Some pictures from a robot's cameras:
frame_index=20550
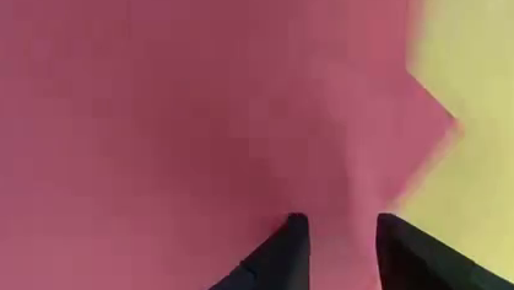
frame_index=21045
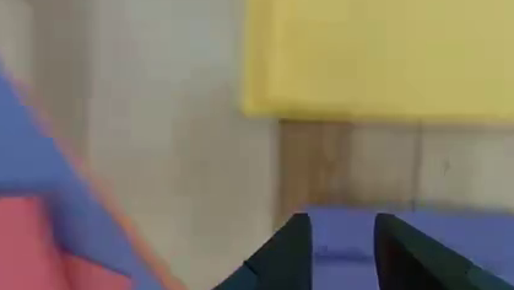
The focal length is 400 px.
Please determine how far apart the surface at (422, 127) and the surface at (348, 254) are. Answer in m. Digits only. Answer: 0.058
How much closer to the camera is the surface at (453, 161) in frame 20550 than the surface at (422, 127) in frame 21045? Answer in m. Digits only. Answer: 0.034
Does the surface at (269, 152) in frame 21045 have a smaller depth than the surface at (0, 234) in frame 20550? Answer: no
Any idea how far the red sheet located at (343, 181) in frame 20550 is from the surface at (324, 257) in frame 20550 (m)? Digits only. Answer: 0.024
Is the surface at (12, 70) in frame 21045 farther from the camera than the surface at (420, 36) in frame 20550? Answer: yes
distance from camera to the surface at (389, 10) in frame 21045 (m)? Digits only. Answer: 0.145
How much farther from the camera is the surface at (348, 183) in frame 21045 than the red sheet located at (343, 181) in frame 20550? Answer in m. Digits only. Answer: 0.040
